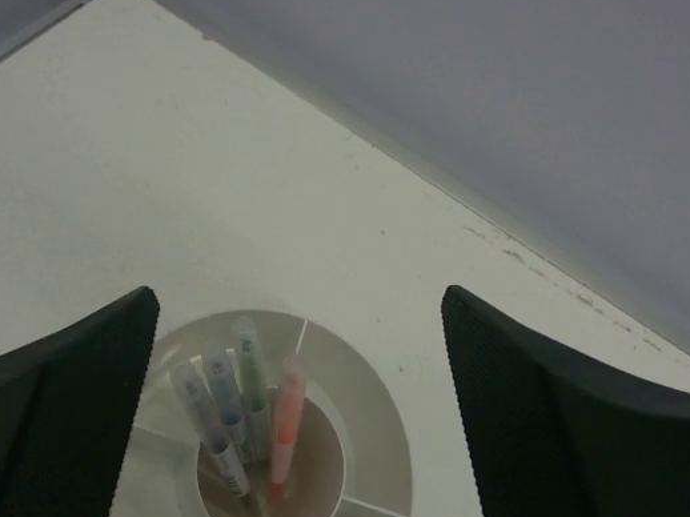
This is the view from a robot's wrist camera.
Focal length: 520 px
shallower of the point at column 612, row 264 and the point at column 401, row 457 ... The point at column 401, row 457
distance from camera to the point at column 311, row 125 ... 446 mm
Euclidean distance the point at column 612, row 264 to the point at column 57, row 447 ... 493 mm
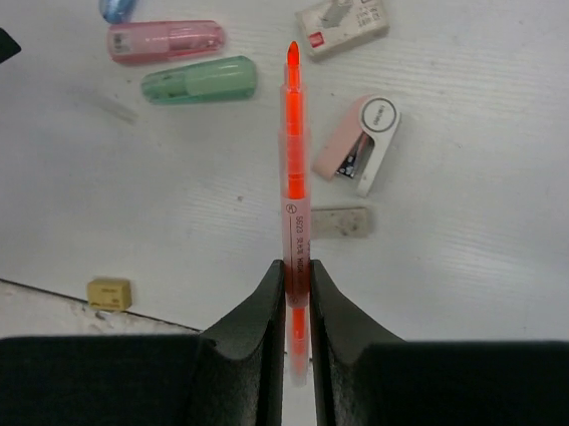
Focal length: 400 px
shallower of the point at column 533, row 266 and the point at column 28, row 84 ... The point at column 533, row 266
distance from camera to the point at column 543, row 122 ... 245 mm
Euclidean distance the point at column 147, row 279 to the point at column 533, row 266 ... 292 mm
